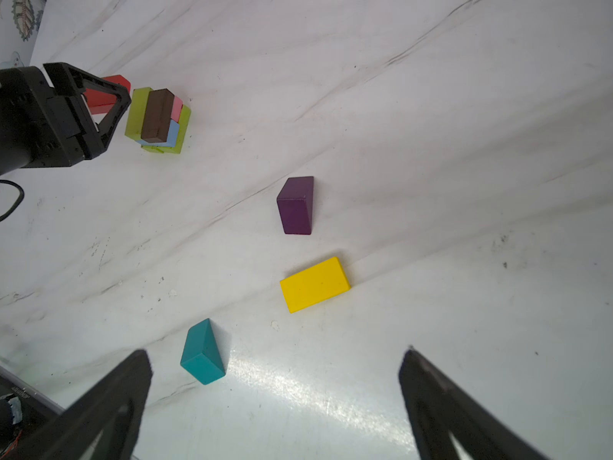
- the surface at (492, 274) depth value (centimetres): 22.3
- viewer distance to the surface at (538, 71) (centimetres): 23.2
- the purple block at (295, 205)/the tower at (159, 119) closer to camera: purple block
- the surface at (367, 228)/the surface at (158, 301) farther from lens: surface at (158, 301)
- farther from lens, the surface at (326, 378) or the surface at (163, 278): surface at (163, 278)
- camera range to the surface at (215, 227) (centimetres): 29.8
